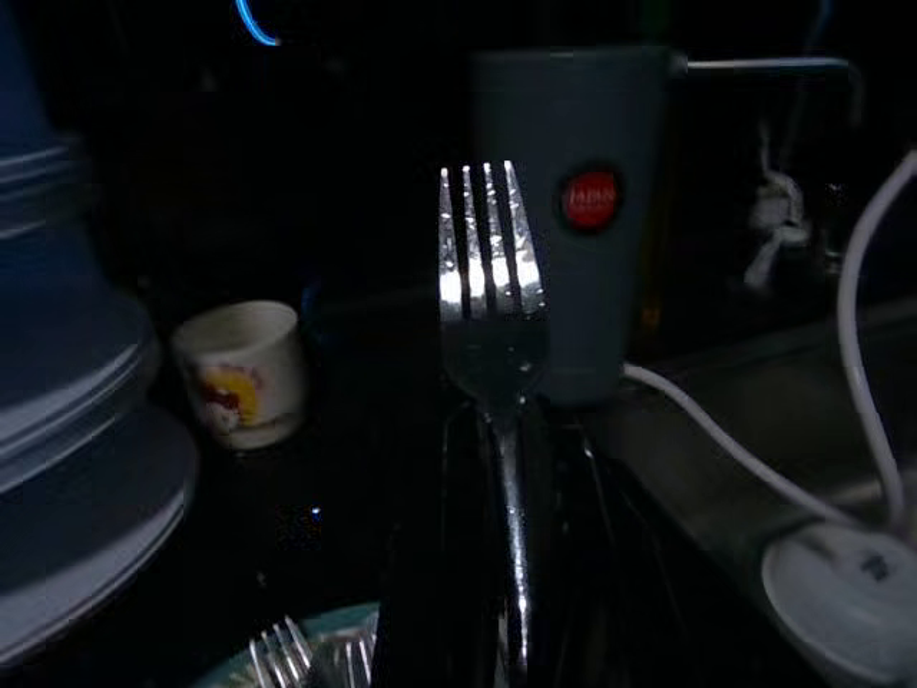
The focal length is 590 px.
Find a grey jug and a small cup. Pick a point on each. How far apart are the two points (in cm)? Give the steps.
Grey jug: at (573, 217), depth ≈ 37.9 cm
Small cup: at (242, 373), depth ≈ 39.7 cm
Gap across the image ≈ 24.4 cm
Depth gap = 39.7 − 37.9 = 1.8 cm
Total distance = √(gap across the image² + depth gap²) = √(24.4² + 1.8²) = 24.5 cm
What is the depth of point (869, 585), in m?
0.395
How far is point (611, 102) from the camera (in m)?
0.354
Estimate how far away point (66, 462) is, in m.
0.328
